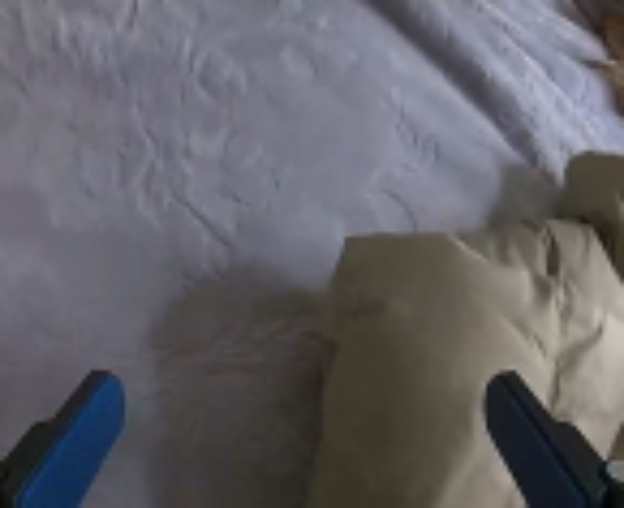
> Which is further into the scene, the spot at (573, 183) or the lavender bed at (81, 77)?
The spot at (573, 183)
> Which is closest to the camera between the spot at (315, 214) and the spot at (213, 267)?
The spot at (213, 267)
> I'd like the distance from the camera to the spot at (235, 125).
0.197 metres
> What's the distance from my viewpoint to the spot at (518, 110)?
0.298 metres
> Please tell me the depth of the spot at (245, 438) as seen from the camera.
0.148 metres
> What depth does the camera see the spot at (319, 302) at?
0.179 metres
